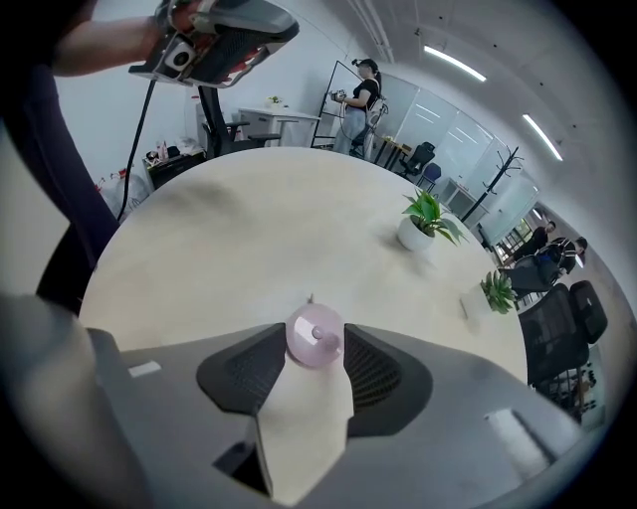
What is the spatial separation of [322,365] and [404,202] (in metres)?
0.42

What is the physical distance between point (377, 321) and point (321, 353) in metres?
0.07

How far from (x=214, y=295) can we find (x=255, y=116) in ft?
6.13

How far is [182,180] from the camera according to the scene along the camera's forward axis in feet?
0.67

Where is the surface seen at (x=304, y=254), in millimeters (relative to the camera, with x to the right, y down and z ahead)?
(-15, 5, 173)

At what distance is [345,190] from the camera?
0.31 meters

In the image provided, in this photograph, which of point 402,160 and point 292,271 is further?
point 402,160

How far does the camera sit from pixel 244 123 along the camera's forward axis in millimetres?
1110

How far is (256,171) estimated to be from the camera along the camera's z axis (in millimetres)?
270

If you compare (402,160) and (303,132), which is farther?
(402,160)

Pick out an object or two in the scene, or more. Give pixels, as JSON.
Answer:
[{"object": "small pink tape measure", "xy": [316, 337]}]

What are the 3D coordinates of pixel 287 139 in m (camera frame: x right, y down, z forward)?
(-0.516, -1.948, 2.263)

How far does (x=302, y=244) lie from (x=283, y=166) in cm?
23.2

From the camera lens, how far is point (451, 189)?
283.9cm

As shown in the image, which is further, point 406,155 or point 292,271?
point 406,155

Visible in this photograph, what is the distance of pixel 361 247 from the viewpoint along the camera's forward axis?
0.21 meters

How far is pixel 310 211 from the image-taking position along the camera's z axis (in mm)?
227

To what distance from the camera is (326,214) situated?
234mm
